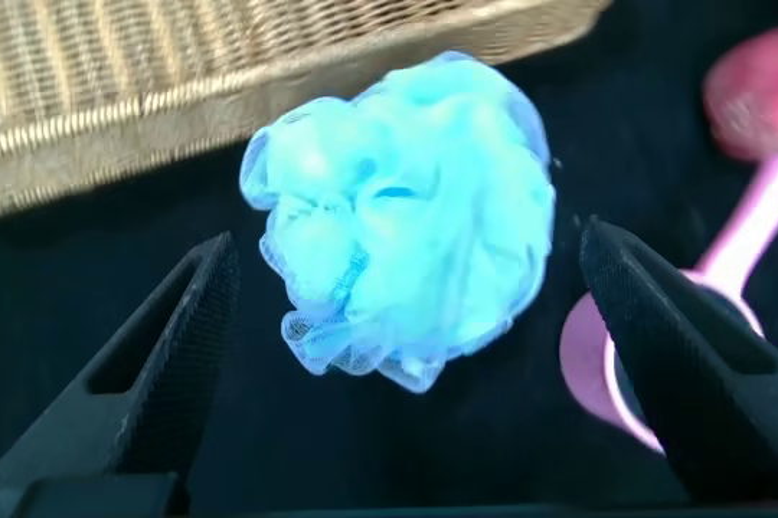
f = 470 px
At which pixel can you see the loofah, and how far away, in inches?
(409, 216), 6.7 in
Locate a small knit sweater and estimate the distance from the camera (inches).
This image doesn't seem to have a small knit sweater in it.
